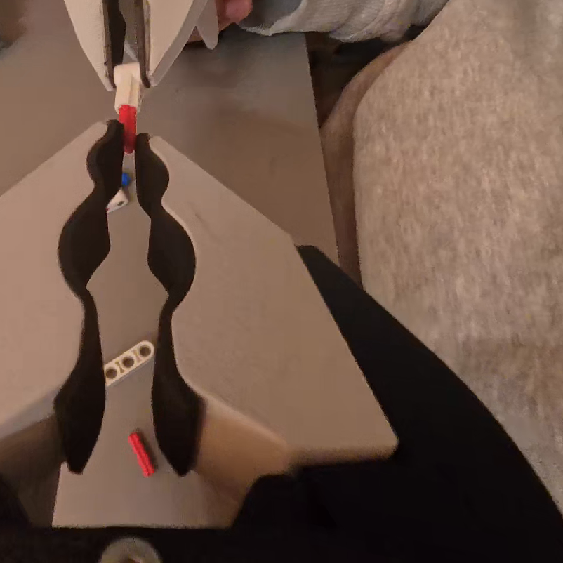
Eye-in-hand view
Need depth of point (474, 109) from the camera. I need it in cm. 26.2
Say how far point (174, 180) is from the white connector at (128, 83). I need it in cm. 5.4
What's the camera depth reading for the white connector at (128, 83) in cm? 14.5
Who is nearer to the camera, point (108, 335) or point (245, 241)? point (245, 241)
At what distance from the camera does point (174, 180) appear in cm? 10.9
Estimate the distance from the camera to point (365, 297). I need it in cm. 9.2
Camera distance of point (109, 319) in cm? 23.7
